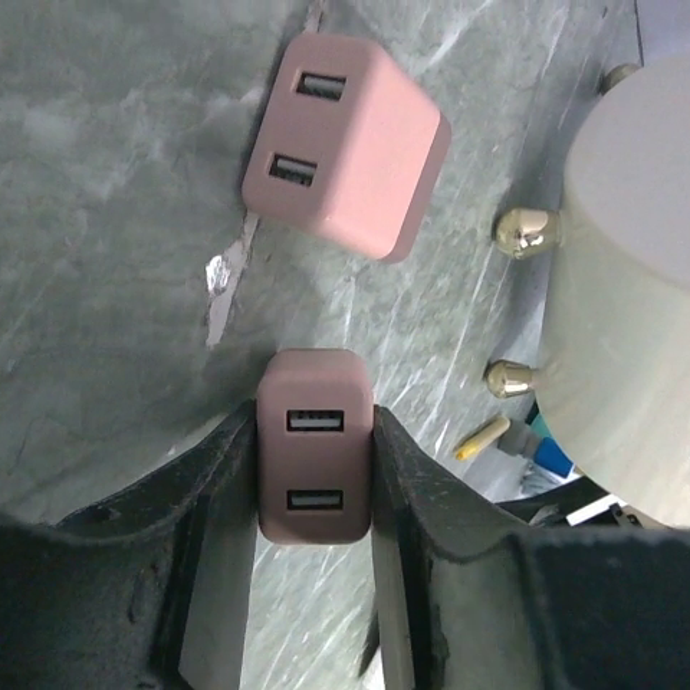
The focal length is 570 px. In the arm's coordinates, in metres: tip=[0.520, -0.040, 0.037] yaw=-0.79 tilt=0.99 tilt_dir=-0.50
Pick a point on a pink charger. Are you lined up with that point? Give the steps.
Pink charger: pixel (312, 467)
Where the gripper would land if lowered vertically: (261, 378)
Error right in the picture ≈ -0.018 m, after correcting for the viewing angle (in raw pixels, the point is right of the landing spot)
Error up in the picture ≈ 0.000 m
Picture right, in the arm's axes = (cos(yaw), sin(yaw)) = (cos(-0.79), sin(-0.79)) = (0.704, -0.710)
Picture up, in the arm's axes = (-sin(yaw), cos(yaw)) = (0.710, 0.704)
Move = error right * picture right + error up * picture up = -0.018 * (0.704, -0.710) + 0.000 * (0.710, 0.704) = (-0.013, 0.013) m
Target = tip + move = (0.520, -0.040) + (-0.013, 0.013) = (0.507, -0.027) m
Distance to move = sqrt((-0.013)^2 + 0.013^2) = 0.018 m
Lined up (within 0.02 m)? 0.018 < 0.02, so yes
